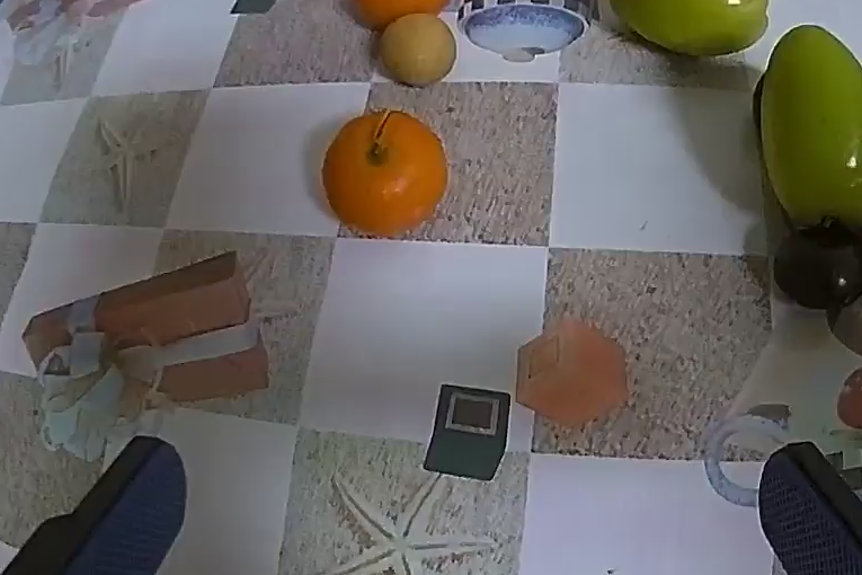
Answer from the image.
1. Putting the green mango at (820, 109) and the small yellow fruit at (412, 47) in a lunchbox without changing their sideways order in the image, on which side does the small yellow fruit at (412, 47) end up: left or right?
left
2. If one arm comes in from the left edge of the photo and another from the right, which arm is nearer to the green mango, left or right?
right
